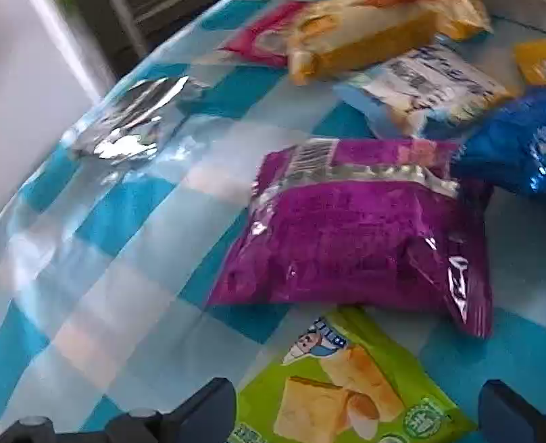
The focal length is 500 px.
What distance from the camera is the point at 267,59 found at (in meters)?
0.338

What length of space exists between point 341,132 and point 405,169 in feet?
0.254

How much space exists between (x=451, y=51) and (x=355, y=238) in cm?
15.7

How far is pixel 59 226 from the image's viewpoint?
0.311 m

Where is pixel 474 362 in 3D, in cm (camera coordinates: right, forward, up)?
(7.2, 16.6, -5.1)

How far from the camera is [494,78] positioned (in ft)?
0.849

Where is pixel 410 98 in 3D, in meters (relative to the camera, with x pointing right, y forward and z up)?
(0.066, 0.238, 0.062)

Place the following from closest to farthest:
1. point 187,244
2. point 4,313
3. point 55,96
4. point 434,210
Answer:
point 434,210 < point 187,244 < point 4,313 < point 55,96

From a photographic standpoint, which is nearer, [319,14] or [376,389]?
[376,389]

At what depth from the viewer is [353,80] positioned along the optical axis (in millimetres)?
261

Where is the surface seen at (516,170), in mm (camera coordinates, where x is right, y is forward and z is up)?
(84, 161, 19)

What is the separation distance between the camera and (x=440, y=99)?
0.232 m

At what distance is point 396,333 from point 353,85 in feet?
0.448

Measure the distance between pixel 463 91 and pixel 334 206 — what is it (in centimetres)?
10.7

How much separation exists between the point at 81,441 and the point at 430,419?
0.107 metres

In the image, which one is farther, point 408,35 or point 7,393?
point 408,35

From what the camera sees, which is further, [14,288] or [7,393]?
[14,288]

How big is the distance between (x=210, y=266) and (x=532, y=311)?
14.3cm

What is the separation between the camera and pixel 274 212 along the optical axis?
203 mm

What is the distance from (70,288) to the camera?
0.264m

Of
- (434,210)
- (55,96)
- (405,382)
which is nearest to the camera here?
(405,382)

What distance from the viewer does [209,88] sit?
13.90 inches

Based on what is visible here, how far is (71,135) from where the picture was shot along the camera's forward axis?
0.390m
